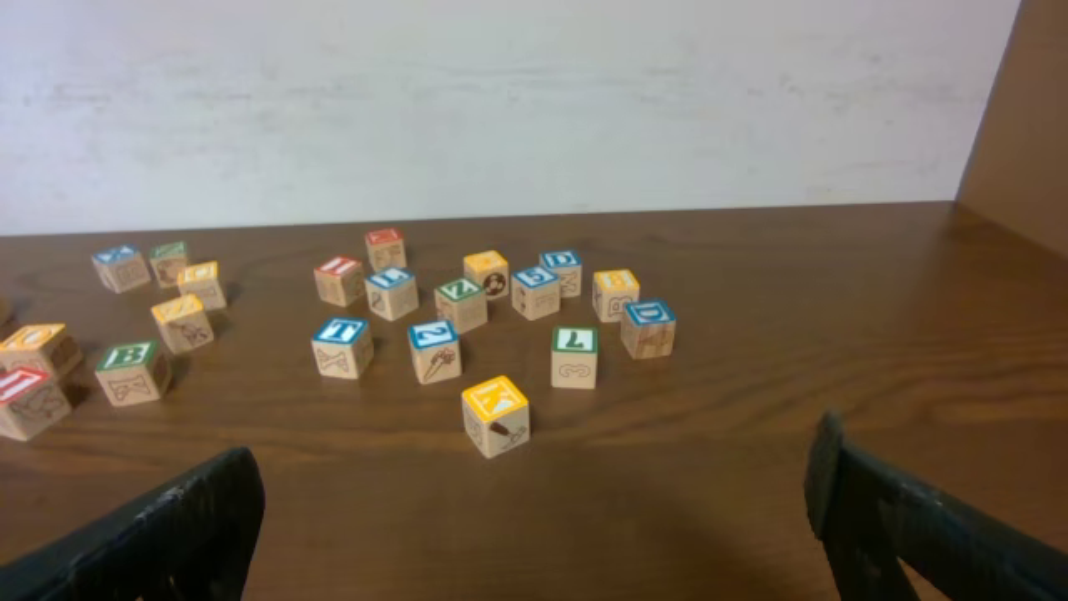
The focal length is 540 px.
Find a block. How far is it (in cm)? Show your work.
Location: (494, 401)
Opposite edges: (483, 382), (510, 449)
Span in pixels = sqrt((510 - 483)^2 + (449 - 382)^2) = 72 px
Actual span ≈ 4.1 cm
Distance = focal length * actual span / span in pixels = 540 * 4.1 / 72 = 30.8 cm
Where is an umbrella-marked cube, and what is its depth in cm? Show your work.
Location: (35, 406)
Opposite edges: (35, 371), (35, 434)
Span in pixels = 434 - 371 = 63 px
Actual span ≈ 3.9 cm
Distance = focal length * actual span / span in pixels = 540 * 3.9 / 63 = 33.4 cm
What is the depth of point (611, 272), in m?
0.439
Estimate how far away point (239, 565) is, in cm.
8.4
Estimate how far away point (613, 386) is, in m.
0.366
